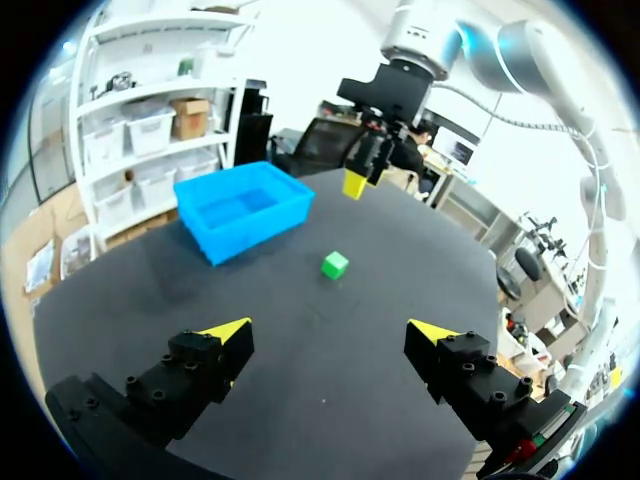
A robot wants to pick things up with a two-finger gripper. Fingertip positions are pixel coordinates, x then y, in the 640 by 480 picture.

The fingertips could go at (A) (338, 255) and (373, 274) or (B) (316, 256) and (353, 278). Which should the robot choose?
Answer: B

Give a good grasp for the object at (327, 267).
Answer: [[322, 259], [345, 279]]

